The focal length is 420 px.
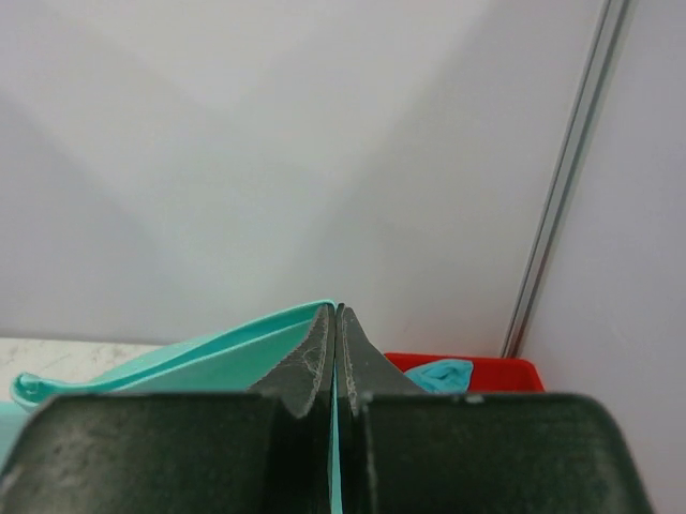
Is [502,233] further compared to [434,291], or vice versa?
[434,291]

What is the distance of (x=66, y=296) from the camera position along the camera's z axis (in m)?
0.882

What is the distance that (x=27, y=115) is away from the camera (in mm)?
684

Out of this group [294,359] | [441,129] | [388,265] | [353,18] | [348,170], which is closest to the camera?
[294,359]

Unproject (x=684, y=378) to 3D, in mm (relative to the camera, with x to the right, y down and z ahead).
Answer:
(354, 124, 427)

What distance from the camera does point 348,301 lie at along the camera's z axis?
0.839 metres

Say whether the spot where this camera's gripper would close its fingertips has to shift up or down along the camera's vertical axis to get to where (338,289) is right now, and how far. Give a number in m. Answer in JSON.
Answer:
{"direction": "down", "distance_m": 0.042}

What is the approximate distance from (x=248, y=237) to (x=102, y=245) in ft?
0.965

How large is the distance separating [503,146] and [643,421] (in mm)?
421

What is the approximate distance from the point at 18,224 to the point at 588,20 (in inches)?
40.20

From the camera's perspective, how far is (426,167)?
2.262 ft

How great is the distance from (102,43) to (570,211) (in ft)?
2.535

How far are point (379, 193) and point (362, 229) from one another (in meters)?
0.076

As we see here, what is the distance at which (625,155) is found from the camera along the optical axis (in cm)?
54.3

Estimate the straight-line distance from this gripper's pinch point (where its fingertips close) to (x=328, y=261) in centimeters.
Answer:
64.7

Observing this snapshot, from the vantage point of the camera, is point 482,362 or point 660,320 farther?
point 482,362

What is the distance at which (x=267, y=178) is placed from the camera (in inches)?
28.18

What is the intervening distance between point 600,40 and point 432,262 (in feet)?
1.375

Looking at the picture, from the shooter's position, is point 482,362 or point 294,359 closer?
point 294,359

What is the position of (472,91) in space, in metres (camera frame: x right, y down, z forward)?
(0.197, -0.250, 0.626)

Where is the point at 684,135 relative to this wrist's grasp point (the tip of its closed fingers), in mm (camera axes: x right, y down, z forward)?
(373, -153, 299)

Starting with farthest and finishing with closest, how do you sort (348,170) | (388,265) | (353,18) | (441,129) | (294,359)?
(388,265) → (348,170) → (441,129) → (353,18) → (294,359)

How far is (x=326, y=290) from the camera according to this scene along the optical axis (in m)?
0.830

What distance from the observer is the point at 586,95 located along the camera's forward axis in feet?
1.999

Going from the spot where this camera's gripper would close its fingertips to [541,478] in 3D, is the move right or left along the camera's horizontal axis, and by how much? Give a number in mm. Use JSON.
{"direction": "right", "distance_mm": 16}

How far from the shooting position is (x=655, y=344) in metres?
0.472

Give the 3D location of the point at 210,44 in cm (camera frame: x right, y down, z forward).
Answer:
(-19.3, -31.6, 61.5)
